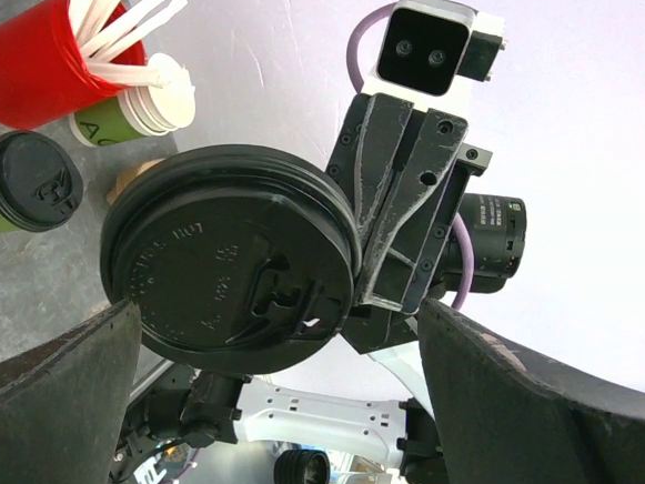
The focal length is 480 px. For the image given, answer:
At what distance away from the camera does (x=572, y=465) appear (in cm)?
7.2

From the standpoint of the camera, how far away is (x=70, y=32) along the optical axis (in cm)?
41.7

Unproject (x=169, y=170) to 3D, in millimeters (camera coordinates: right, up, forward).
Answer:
(-44, 20, 133)

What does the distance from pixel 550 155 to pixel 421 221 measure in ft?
1.795

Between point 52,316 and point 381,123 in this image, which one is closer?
point 381,123

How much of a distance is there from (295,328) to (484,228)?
0.643 ft

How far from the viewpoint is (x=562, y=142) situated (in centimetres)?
70.0

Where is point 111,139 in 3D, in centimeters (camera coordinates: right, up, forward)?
(-26.7, 13.0, 58.7)

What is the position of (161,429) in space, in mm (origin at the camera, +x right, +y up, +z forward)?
(-205, -237, 588)

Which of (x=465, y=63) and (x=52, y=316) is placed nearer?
(x=465, y=63)

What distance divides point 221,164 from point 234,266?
0.105ft

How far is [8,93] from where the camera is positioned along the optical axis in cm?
46.3

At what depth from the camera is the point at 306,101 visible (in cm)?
75.6

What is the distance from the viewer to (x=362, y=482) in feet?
3.220

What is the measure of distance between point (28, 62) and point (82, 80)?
0.057 meters

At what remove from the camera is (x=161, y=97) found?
53.6cm

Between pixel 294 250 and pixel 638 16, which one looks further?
pixel 638 16

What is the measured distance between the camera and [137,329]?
0.139 metres

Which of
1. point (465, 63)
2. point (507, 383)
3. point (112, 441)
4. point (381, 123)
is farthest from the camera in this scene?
point (465, 63)

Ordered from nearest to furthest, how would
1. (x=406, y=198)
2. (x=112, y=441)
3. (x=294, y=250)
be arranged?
(x=112, y=441), (x=294, y=250), (x=406, y=198)

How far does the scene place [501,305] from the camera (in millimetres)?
793

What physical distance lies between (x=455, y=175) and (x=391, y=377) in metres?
0.661
